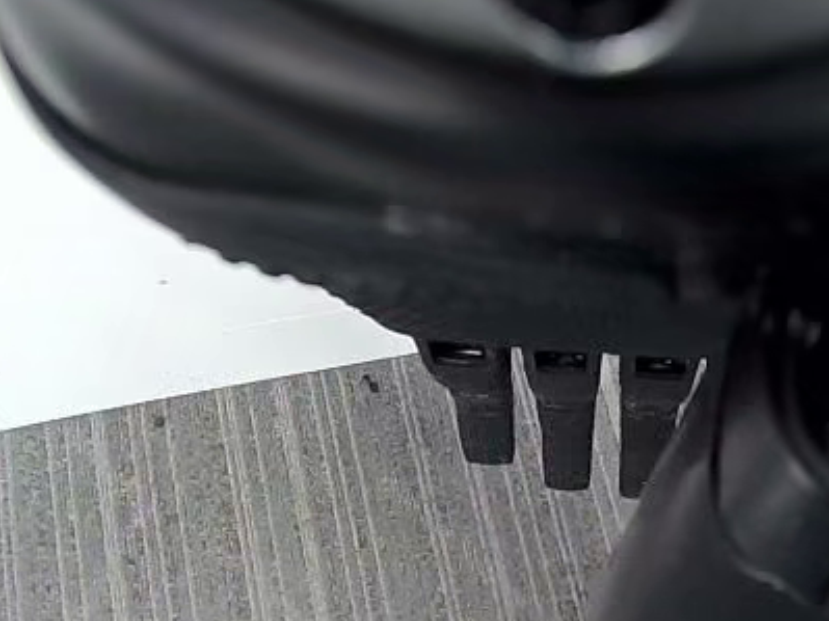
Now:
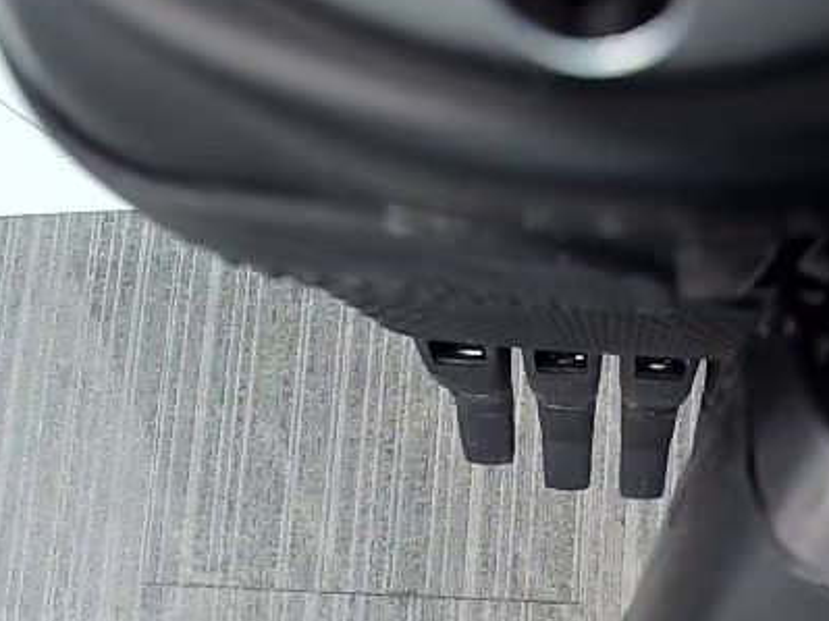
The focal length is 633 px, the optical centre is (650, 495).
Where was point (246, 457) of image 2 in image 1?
out of view
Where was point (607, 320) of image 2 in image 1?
on the gripper
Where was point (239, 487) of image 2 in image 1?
out of view
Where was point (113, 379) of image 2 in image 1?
out of view
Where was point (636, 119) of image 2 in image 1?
on the gripper
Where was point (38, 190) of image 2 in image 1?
out of view
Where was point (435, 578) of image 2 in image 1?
out of view
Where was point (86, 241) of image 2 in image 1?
out of view
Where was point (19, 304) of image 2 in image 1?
out of view
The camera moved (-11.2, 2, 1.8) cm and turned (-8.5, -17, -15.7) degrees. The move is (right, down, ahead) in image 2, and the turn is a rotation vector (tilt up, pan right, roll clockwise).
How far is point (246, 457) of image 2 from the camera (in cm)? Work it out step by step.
In image 1: out of view, so can't triangulate
Estimated depth ≈ 71.1 cm
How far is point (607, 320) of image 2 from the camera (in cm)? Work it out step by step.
In image 1: it moves with the camera, so can't triangulate
Estimated depth ≈ 8.2 cm
